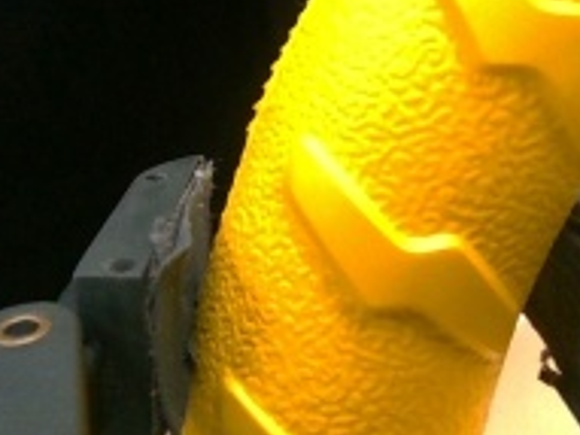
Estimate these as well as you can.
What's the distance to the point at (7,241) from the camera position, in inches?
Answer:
about 43.6 in
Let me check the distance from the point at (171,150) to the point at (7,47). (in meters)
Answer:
about 0.353 m
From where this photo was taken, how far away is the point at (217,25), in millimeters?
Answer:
about 1283 mm
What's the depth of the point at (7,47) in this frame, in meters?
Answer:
about 1.029 m
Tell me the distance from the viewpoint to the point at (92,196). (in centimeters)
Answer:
about 118.3 cm
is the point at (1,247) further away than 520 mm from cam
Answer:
yes
